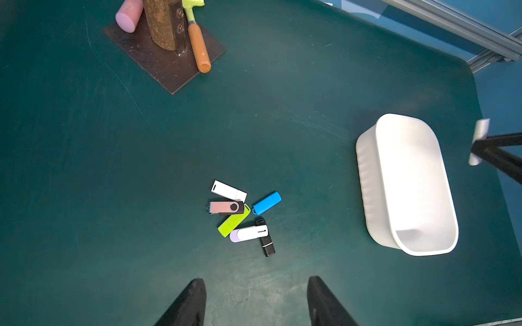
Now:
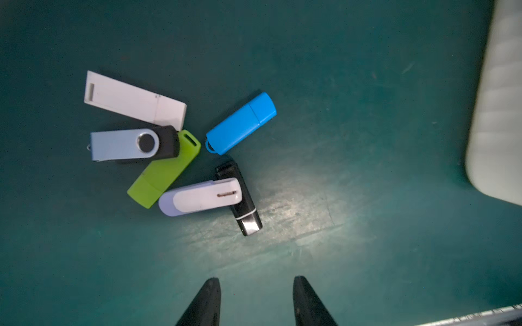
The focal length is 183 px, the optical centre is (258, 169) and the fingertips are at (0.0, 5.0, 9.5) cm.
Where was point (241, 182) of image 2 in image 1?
[267, 227]
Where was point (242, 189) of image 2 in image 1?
[268, 230]
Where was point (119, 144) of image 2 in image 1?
[222, 206]
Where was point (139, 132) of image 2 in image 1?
[231, 202]
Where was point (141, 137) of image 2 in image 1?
[231, 204]
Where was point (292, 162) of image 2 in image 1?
[287, 222]
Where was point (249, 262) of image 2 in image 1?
[268, 276]
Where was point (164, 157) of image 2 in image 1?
[238, 213]
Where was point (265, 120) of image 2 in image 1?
[276, 202]
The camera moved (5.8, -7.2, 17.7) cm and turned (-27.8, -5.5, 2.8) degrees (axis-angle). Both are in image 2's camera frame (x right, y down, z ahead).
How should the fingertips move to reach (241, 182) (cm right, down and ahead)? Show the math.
Match in image 1: (267, 227)
Lens distortion: small, but non-square pixels can throw off triangulation
Depth ≈ 13.8 cm
Right of the camera = (x − centre x) × depth ÷ focal length = (241 − 258) × 13.8 ÷ 183 = -1.3 cm
Down from the camera = (y − centre y) × depth ÷ focal length = (182 − 169) × 13.8 ÷ 183 = 1.0 cm
From the fingertips = (right, down, depth) − fingertips = (-1.3, 1.0, 13.8) − (0.0, 5.0, 9.5) = (-1.3, -4.0, 4.3) cm
Is that point where the fingertips would close? no
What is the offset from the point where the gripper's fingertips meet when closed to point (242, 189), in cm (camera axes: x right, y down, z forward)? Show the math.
Match in image 1: (268, 230)
Lens distortion: small, but non-square pixels can throw off triangulation
Depth ≈ 13.9 cm
Right of the camera = (x − centre x) × depth ÷ focal length = (242 − 258) × 13.9 ÷ 183 = -1.2 cm
Down from the camera = (y − centre y) × depth ÷ focal length = (189 − 169) × 13.9 ÷ 183 = 1.5 cm
From the fingertips = (right, down, depth) − fingertips = (-1.2, 1.5, 13.9) − (0.0, 5.0, 9.5) = (-1.2, -3.5, 4.4) cm
Is that point where the fingertips would close? no
